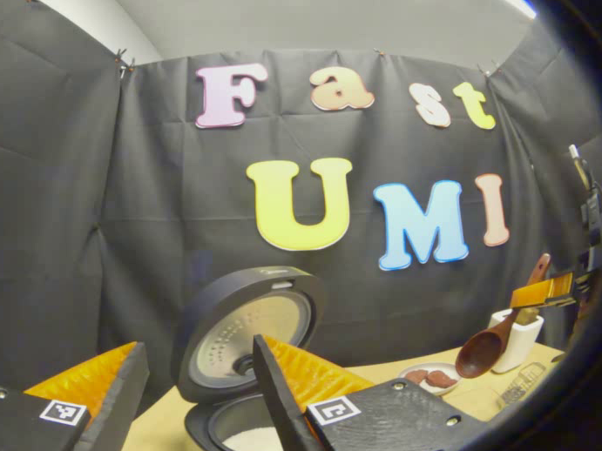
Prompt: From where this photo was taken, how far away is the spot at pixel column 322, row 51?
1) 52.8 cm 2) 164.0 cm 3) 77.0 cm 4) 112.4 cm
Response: 4) 112.4 cm

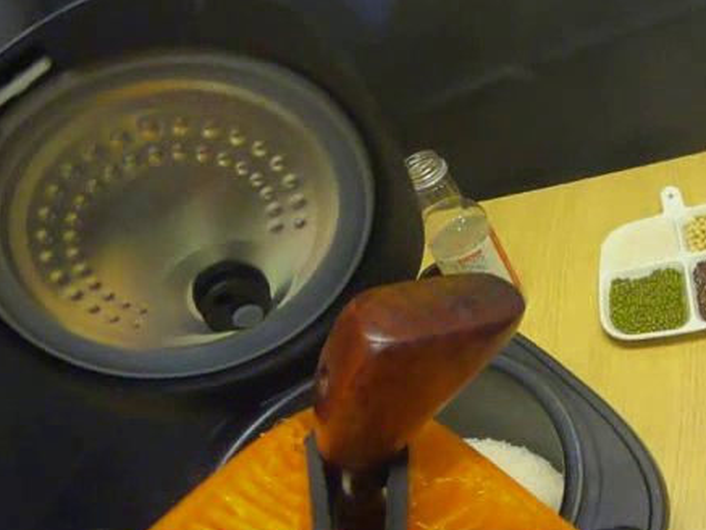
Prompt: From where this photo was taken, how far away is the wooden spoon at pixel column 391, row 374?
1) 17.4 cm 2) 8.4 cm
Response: 2) 8.4 cm

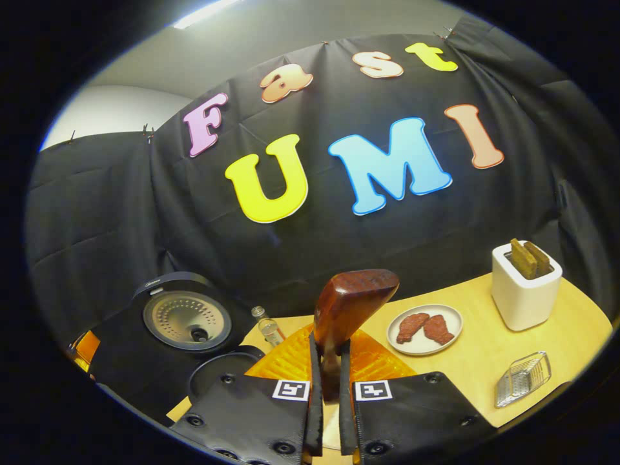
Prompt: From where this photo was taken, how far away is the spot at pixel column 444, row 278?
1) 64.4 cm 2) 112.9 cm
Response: 1) 64.4 cm

